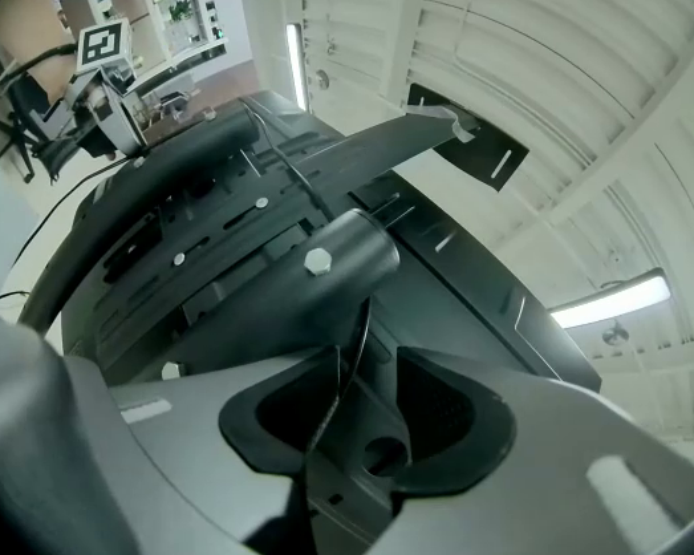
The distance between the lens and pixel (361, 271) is 10.0 centimetres.
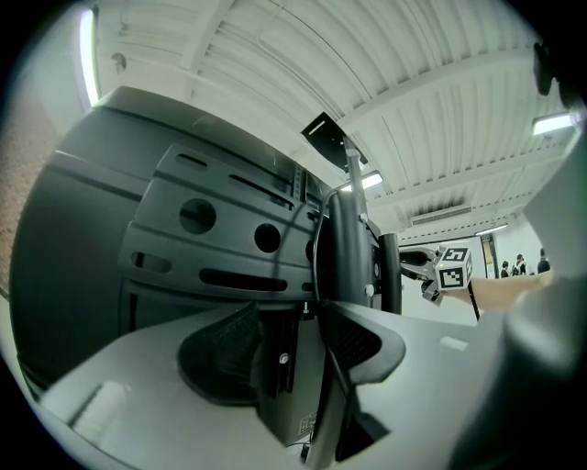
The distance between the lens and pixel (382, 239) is 30.9 centimetres.
